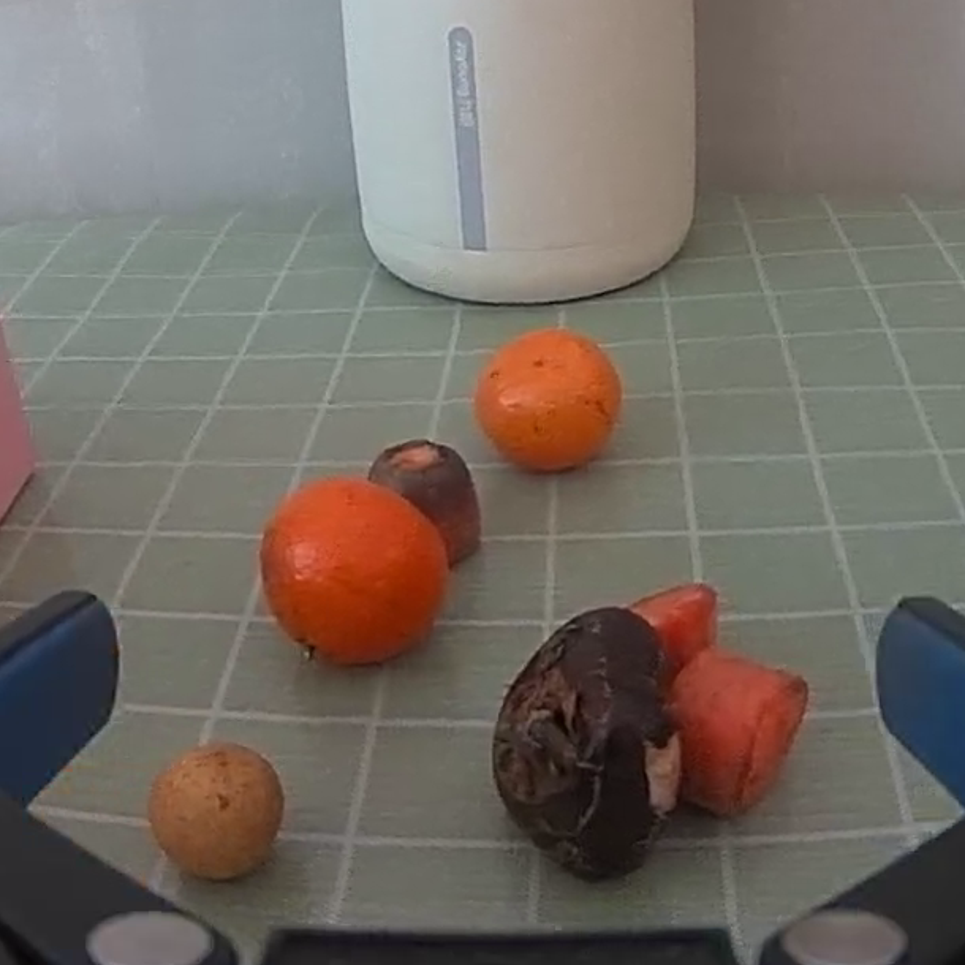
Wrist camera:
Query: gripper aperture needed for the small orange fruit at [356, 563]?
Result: 4.1 cm
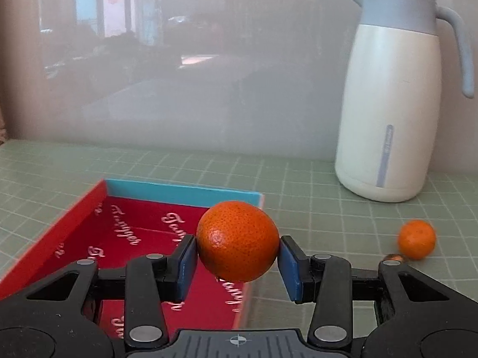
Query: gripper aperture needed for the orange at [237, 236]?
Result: 3.5 cm
